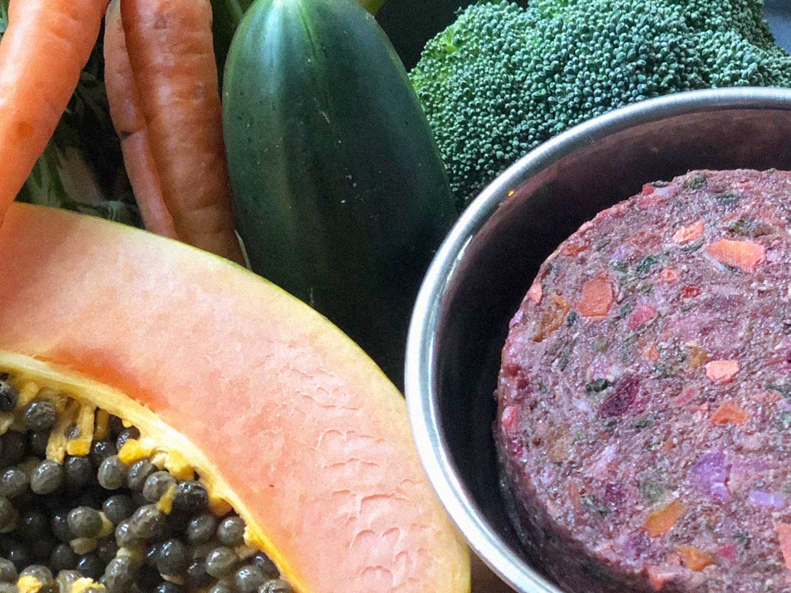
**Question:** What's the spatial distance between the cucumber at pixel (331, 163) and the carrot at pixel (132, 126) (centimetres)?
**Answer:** Estimated: 7.1 cm.

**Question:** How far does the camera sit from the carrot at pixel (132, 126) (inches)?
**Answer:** 13.1 in from the camera.

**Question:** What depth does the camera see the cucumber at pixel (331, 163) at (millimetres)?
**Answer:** About 289 mm from the camera.

